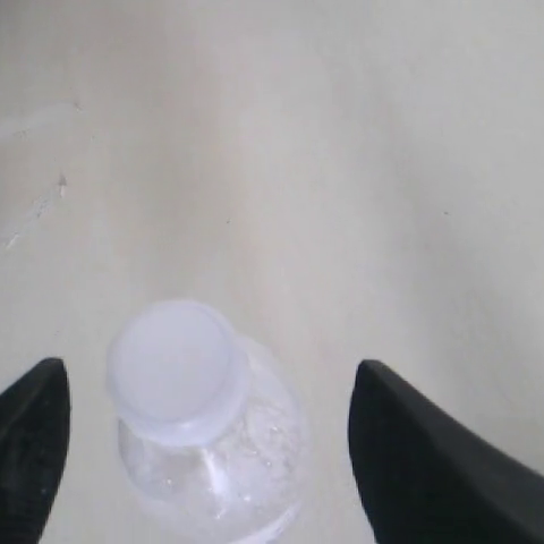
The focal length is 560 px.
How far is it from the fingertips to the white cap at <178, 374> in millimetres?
10
